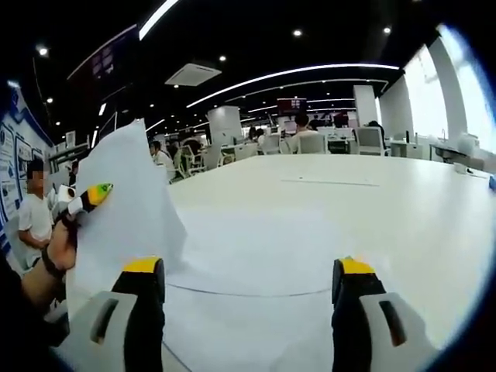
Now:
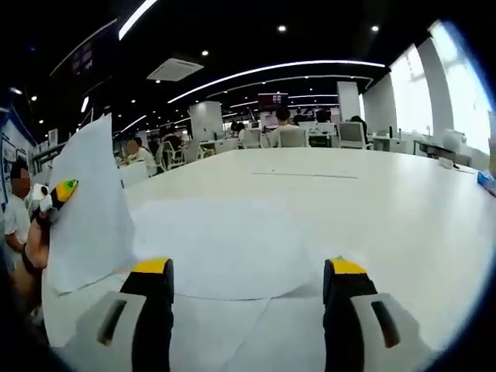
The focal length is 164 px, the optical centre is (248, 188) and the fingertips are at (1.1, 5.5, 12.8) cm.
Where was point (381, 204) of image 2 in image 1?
[400, 210]
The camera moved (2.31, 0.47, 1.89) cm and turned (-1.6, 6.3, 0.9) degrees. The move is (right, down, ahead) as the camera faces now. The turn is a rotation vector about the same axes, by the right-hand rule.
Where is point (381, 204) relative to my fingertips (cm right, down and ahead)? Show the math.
In image 1: (400, 210)
Lens distortion: too large to triangulate
Estimated depth ≈ 21.0 cm
Right of the camera ≈ 22.8 cm
Down from the camera ≈ 2.8 cm
Offset = (right, down, depth) - fingertips = (22.8, 2.8, 21.0) - (1.1, 5.5, 12.8) = (21.7, -2.7, 8.2) cm
Between the fingers? no
